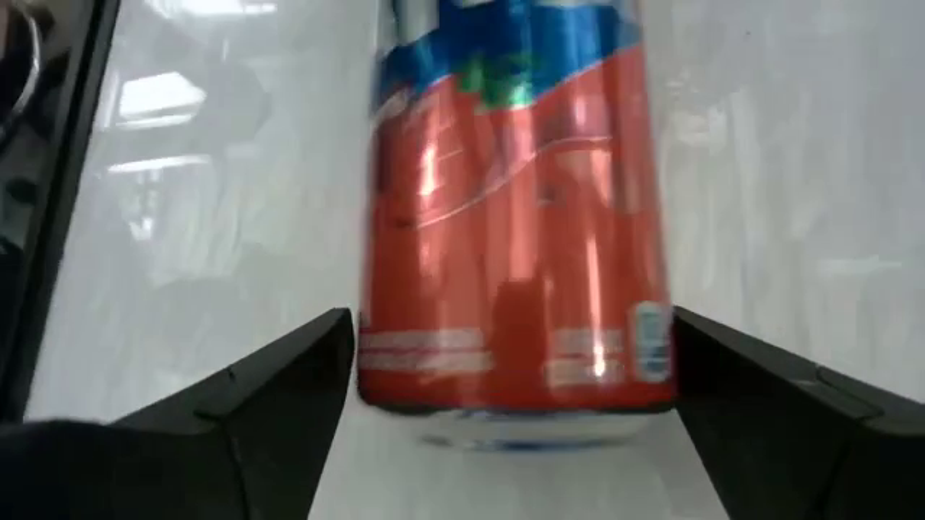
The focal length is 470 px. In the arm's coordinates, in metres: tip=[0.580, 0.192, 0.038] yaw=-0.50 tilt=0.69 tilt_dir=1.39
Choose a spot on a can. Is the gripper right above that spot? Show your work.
Can: at (515, 217)
Spot straight below the gripper: (507, 339)
Error right in the picture ≈ 0.007 m
Error up in the picture ≈ 0.015 m
Picture right, in the arm's axes = (cos(yaw), sin(yaw)) = (cos(-0.50), sin(-0.50)) = (0.878, -0.479)
Picture up, in the arm's axes = (-sin(yaw), cos(yaw)) = (0.479, 0.878)
Move = error right * picture right + error up * picture up = 0.007 * (0.878, -0.479) + 0.015 * (0.479, 0.878) = (0.013, 0.010) m
Goal = tip + move = (0.580, 0.192) + (0.013, 0.010) = (0.593, 0.202) m
Length of the move = sqrt(0.013^2 + 0.010^2) = 0.016 m
Lined up (within 0.02 m)? 0.016 < 0.02, so yes
